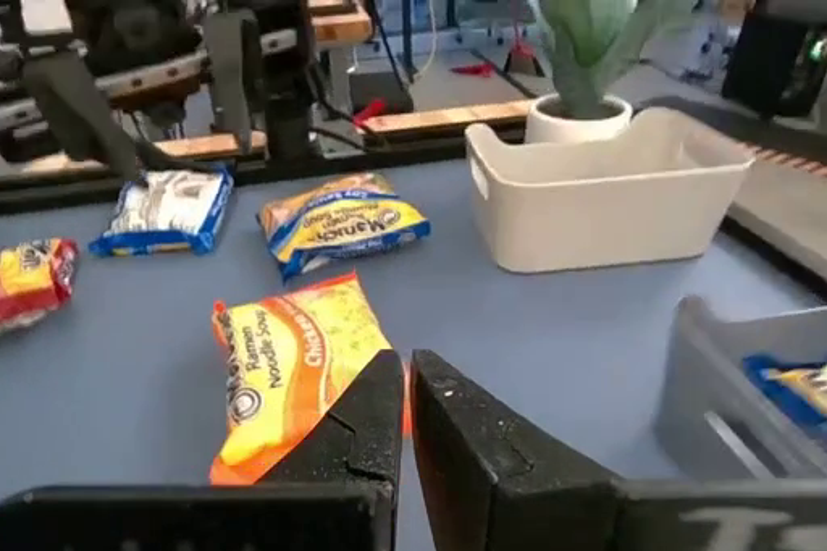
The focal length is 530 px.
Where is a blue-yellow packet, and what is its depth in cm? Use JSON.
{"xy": [348, 220], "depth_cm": 44.5}
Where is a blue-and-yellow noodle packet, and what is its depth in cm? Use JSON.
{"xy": [168, 215], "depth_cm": 49.2}
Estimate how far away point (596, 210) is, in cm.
38.3
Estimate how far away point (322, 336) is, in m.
0.314
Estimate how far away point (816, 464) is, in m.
0.184
